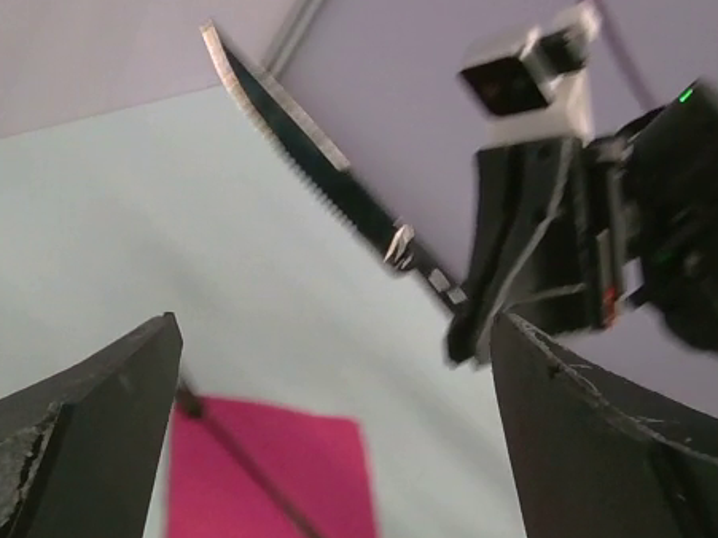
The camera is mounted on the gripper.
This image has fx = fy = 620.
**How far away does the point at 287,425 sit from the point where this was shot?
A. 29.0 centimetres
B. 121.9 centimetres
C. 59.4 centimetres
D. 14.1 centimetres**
C

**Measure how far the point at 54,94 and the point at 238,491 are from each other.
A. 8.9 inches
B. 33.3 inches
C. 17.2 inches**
C

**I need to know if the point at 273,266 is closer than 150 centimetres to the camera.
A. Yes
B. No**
A

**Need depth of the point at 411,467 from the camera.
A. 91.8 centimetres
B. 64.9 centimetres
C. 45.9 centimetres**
B

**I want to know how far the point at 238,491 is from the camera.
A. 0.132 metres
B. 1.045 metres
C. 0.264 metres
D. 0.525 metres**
D

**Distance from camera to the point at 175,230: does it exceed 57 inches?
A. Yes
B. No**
B

